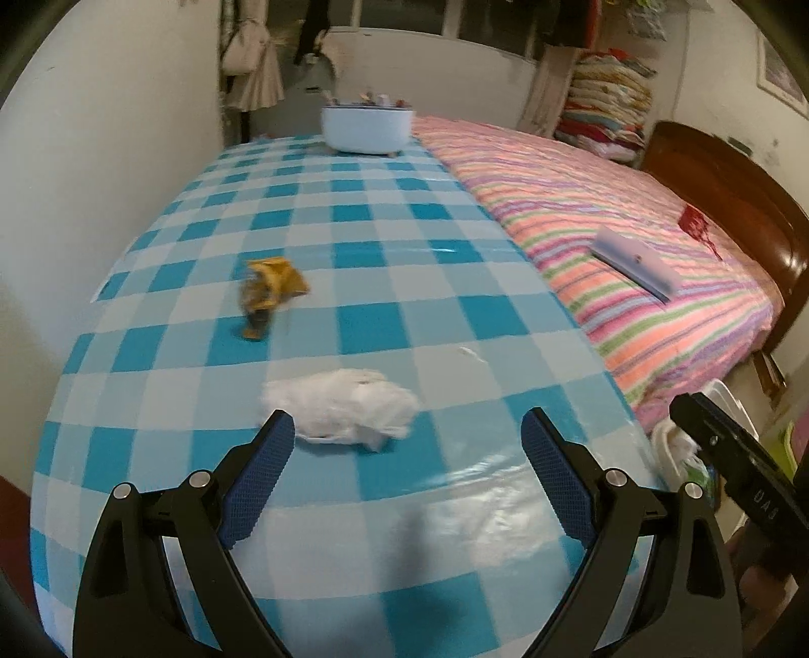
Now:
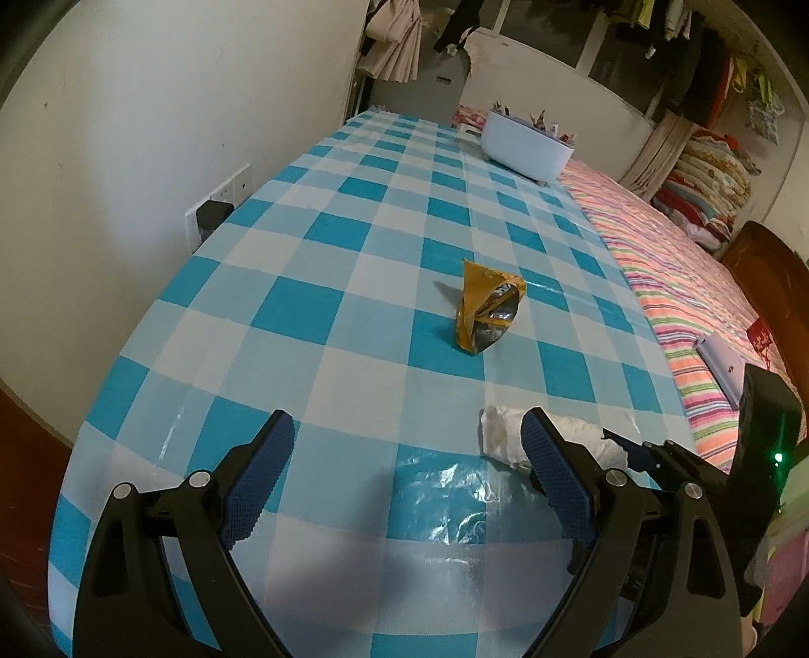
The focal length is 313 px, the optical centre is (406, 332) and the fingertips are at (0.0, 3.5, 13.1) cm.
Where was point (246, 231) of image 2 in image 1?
[110, 302]
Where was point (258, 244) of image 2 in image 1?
[116, 310]
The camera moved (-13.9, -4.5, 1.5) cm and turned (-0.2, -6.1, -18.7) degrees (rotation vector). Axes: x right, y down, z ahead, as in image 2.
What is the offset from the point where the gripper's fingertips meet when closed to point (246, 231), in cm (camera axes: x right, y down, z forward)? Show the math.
Same point in image 1: (110, 302)
Lens distortion: too large to triangulate
Depth by eye ≈ 26.2 cm
Right of the camera ≈ -15.5 cm
Down from the camera ≈ -9.8 cm
From the fingertips = (right, down, depth) - fingertips = (-15.5, -9.8, 26.2) - (0.0, 3.5, 13.1) = (-15.5, -13.3, 13.1) cm
Is that point where the fingertips would close? no
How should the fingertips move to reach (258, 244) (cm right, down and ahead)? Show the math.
Same point in image 1: (116, 310)
Lens distortion: too large to triangulate
Depth by eye ≈ 25.2 cm
Right of the camera ≈ -13.4 cm
Down from the camera ≈ -8.0 cm
From the fingertips = (right, down, depth) - fingertips = (-13.4, -8.0, 25.2) - (0.0, 3.5, 13.1) = (-13.4, -11.5, 12.1) cm
Is that point where the fingertips would close? no
